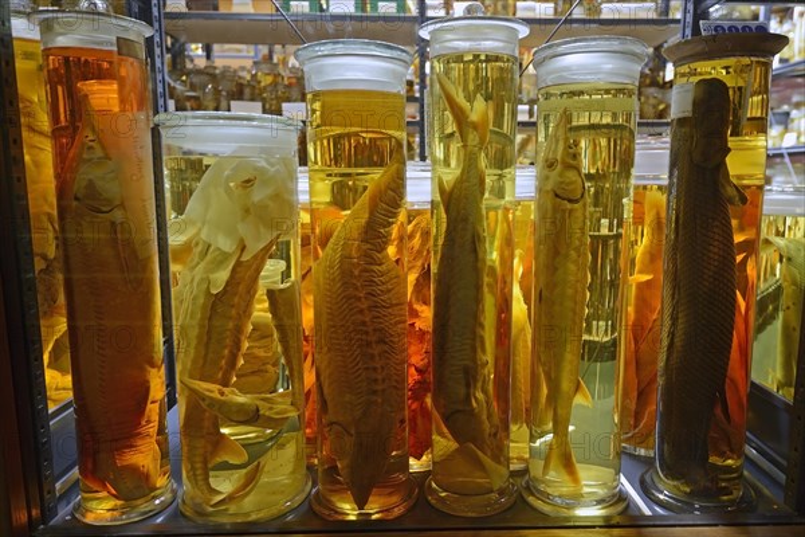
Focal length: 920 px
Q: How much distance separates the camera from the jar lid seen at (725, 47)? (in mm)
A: Approximately 1073 mm
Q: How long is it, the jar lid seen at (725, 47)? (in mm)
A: Approximately 146 mm
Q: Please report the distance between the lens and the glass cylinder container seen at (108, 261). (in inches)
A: Approximately 42.7 in
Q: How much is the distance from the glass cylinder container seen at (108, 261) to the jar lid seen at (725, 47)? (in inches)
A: Approximately 30.0 in
